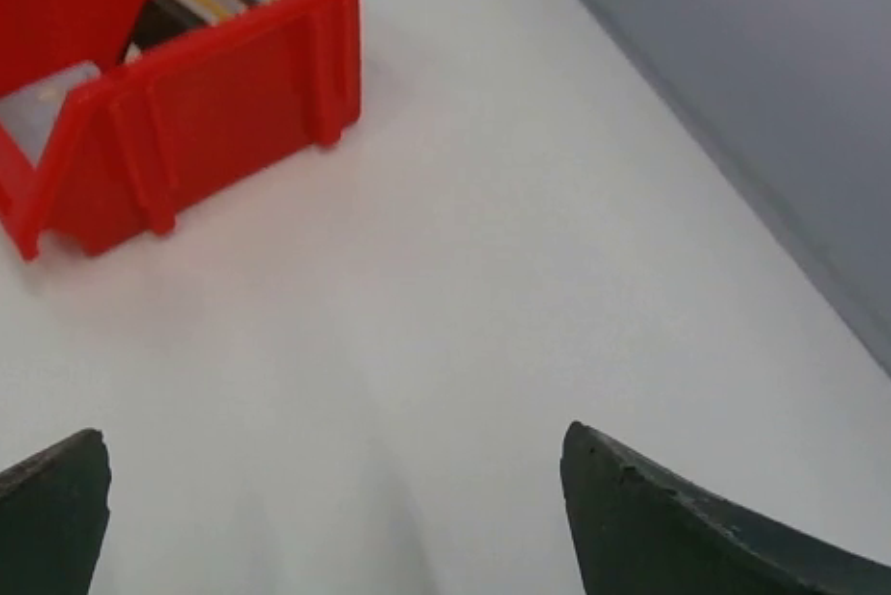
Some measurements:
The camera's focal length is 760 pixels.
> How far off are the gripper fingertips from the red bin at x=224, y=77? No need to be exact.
I estimate 198 mm.
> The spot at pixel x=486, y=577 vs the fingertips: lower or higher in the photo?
The spot at pixel x=486, y=577 is lower in the photo.
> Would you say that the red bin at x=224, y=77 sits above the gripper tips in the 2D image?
Yes.
